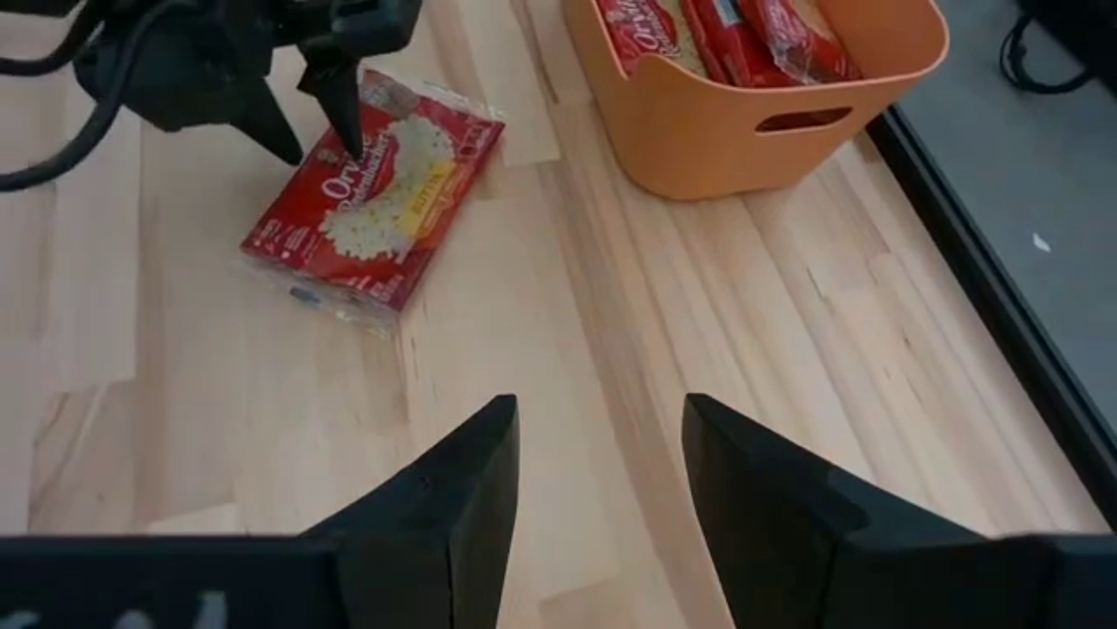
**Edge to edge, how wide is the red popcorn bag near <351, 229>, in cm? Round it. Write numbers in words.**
ten centimetres

